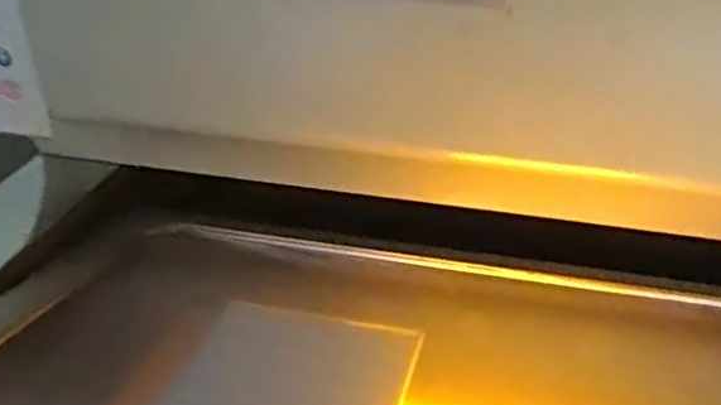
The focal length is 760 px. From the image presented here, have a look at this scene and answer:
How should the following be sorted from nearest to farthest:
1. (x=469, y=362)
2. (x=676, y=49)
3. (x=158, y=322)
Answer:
(x=676, y=49)
(x=158, y=322)
(x=469, y=362)

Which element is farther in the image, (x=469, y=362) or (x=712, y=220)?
(x=469, y=362)

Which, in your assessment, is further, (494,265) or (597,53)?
(494,265)

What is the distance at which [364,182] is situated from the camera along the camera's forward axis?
1.219m

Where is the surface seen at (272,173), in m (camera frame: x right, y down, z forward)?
(-0.136, -0.047, 1.245)

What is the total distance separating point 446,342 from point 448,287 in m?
0.103

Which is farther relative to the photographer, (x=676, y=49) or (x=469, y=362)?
(x=469, y=362)

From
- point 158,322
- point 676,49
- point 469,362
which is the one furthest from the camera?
point 469,362

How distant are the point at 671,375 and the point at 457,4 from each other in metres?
0.733

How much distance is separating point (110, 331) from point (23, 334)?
0.387 ft

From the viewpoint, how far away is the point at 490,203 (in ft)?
3.852

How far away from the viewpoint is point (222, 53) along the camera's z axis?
106.7 cm

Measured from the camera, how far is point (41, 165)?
52.97 inches

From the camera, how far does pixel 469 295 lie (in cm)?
132.9

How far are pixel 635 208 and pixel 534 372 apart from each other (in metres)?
0.381

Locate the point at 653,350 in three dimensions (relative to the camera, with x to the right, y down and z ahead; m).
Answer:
(0.498, 0.251, 1.238)

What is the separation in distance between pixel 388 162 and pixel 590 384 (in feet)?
1.754

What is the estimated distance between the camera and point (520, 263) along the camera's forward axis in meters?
1.302

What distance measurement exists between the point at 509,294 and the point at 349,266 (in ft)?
0.933

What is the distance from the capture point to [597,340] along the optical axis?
4.192 feet

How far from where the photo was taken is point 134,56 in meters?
1.068

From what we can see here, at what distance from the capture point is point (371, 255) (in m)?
1.351

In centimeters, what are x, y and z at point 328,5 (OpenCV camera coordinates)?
(-3.7, -25.4, 98.0)
